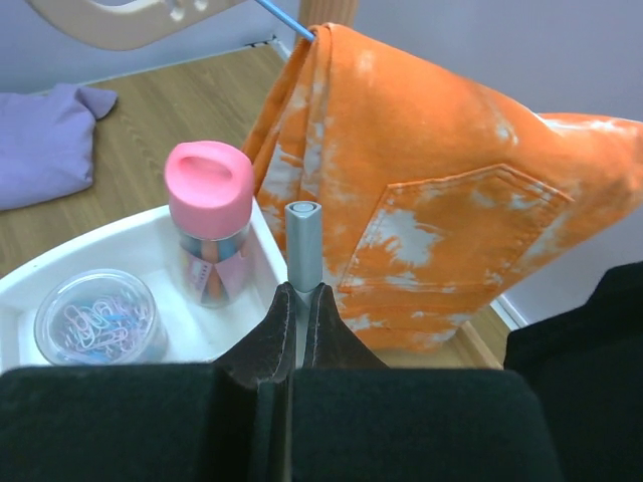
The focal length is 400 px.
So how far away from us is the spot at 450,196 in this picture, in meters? Around 0.254 m.
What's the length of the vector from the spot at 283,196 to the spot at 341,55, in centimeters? I get 11.9 cm.
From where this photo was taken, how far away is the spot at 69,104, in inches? 21.2 in.
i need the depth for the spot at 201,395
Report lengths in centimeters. That's 3.7 cm.
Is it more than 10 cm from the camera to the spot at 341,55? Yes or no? yes
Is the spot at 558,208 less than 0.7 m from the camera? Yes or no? yes
